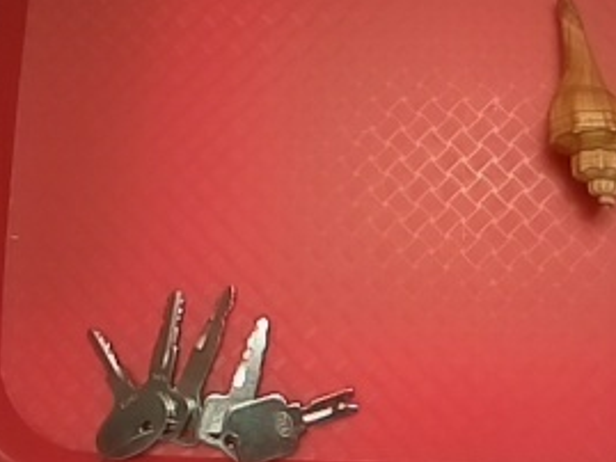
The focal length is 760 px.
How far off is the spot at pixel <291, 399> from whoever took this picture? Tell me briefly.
About 0.285 metres from the camera.
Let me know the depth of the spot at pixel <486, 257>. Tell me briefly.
The camera is 0.280 metres from the spot at pixel <486, 257>.
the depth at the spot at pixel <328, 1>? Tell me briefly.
That's 0.309 metres.
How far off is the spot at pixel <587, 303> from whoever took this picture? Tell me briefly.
About 0.270 metres.
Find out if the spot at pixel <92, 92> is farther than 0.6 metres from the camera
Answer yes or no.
No
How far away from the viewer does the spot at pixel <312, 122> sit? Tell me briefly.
Somewhere near 0.302 metres.
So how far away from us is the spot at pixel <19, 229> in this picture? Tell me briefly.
Depth: 0.317 metres.
